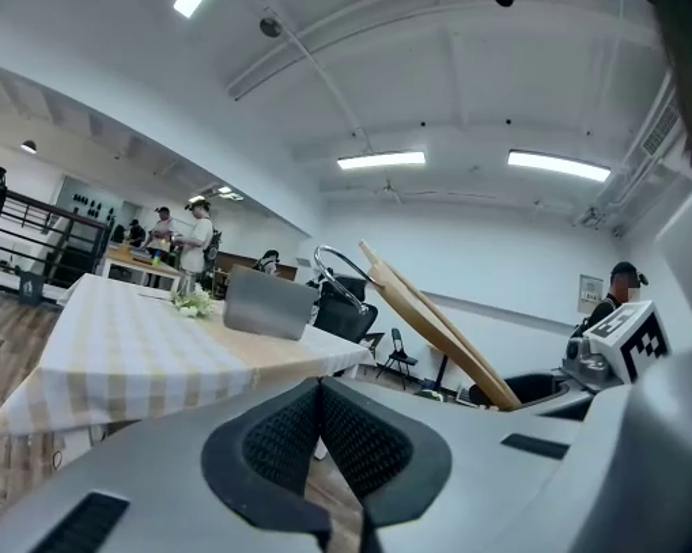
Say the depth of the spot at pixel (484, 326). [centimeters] around 329.3 cm
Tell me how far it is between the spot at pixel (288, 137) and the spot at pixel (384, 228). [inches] around 104.7 in
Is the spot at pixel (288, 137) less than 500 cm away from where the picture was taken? yep
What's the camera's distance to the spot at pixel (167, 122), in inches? around 70.1 in
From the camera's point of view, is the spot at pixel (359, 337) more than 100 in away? nope
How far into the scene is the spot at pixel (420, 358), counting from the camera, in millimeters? around 3559 mm
